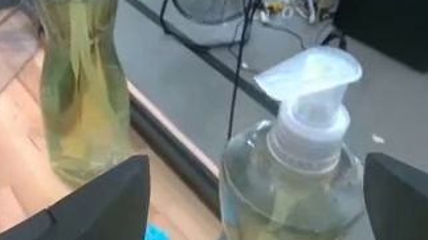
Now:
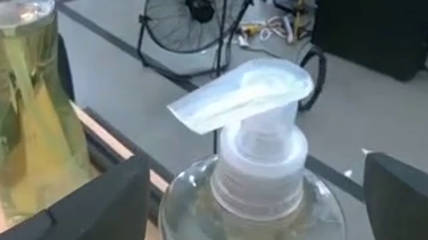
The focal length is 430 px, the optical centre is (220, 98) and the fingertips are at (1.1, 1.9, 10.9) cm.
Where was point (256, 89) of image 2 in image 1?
[316, 71]
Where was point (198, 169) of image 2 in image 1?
[255, 129]
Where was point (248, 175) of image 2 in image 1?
[300, 136]
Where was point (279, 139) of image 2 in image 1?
[328, 112]
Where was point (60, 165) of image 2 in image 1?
[106, 120]
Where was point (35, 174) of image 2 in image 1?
[86, 126]
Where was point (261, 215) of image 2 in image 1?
[305, 169]
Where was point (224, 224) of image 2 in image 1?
[274, 172]
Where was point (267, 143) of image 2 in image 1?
[318, 114]
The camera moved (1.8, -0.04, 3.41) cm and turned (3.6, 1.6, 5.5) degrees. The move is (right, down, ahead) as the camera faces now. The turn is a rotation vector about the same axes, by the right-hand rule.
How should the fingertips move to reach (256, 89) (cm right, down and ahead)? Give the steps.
In image 1: (316, 71)
Lens distortion: small
Without the rotation = (316, 71) rotated by (-3.6, -1.6, -5.5) degrees = (302, 90)
Shift in x = 302 − 256 = 46 px
Pixels from centre = 302 − 220 = 82 px
Depth = (focal length × move right − pixels from centre × move ahead) / shift = (430 × 1.8 − 82 × 3.41) / 46 = (774 − 279.62) / 46 = 494.38 / 46 = 10.7 cm
Right of the camera = (x − centre x) × depth / focal length = (256 − 220) × 10.7 / 430 = 0.9 cm
Down from the camera = (y − centre y) × depth / focal length = (89 − 98) × 10.7 / 430 = -0.2 cm
From the fingertips = (right, down, depth) − fingertips = (0.9, -0.2, 10.7) − (1.1, 1.9, 10.9) = (-0.2, -2.1, -0.2) cm
Would closing now pinch that exact spot? no
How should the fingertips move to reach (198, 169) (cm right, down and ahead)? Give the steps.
In image 1: (255, 129)
Lens distortion: small
Without the rotation = (255, 129) rotated by (-3.6, -1.6, -5.5) degrees = (247, 153)
Shift in x = 247 − 198 = 49 px
Pixels from centre = 247 − 220 = 27 px
Depth = (focal length × move right − pixels from centre × move ahead) / shift = (430 × 1.8 − 27 × 3.41) / 49 = (774 − 92.07) / 49 = 681.93 / 49 = 13.9 cm
Right of the camera = (x − centre x) × depth / focal length = (198 − 220) × 13.9 / 430 = -0.7 cm
Down from the camera = (y − centre y) × depth / focal length = (169 − 98) × 13.9 / 430 = 2.3 cm
From the fingertips = (right, down, depth) − fingertips = (-0.7, 2.3, 13.9) − (1.1, 1.9, 10.9) = (-1.8, 0.4, 3.0) cm
Would closing now pinch that exact spot? no
